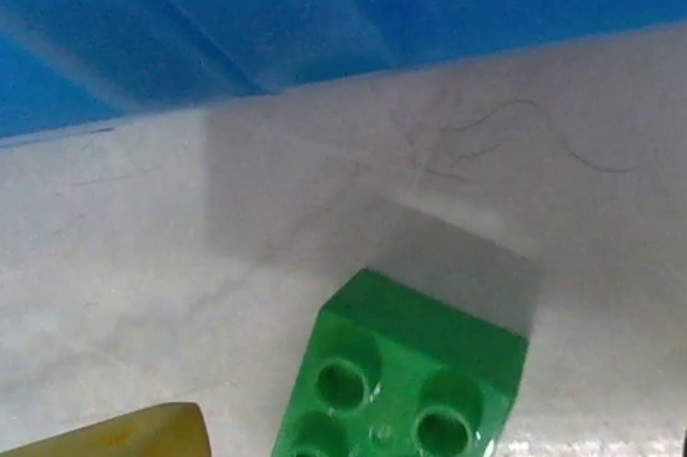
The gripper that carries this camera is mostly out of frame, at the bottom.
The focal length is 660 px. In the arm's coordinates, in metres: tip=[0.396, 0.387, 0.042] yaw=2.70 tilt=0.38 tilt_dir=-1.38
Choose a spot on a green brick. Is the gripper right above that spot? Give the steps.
Green brick: pixel (388, 437)
Where the gripper would land: (445, 436)
Gap right in the picture: about -0.010 m
Gap up in the picture: about -0.004 m
Picture right, in the arm's axes = (cos(yaw), sin(yaw)) = (cos(2.70), sin(2.70)) = (-0.904, 0.427)
Picture up, in the arm's axes = (-sin(yaw), cos(yaw)) = (-0.427, -0.904)
Move = gap right * picture right + gap up * picture up = -0.010 * (-0.904, 0.427) + (-0.004) * (-0.427, -0.904) = (0.011, -0.001) m
Goal = tip + move = (0.396, 0.387) + (0.011, -0.001) = (0.407, 0.386) m
Distance to move = sqrt(0.011^2 + (-0.001)^2) = 0.011 m
Lined up (within 0.02 m)? 0.011 < 0.02, so yes
